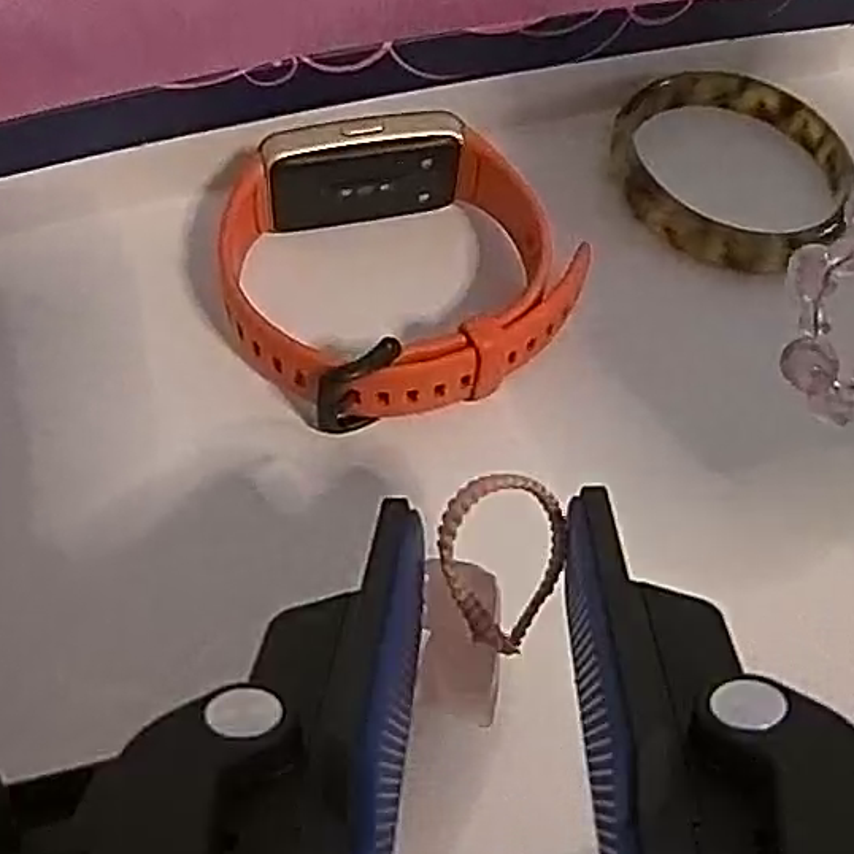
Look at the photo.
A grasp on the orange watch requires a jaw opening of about 0.07m.
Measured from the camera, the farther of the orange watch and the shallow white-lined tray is the orange watch.
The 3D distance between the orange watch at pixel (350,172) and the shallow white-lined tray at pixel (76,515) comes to 0.09m.
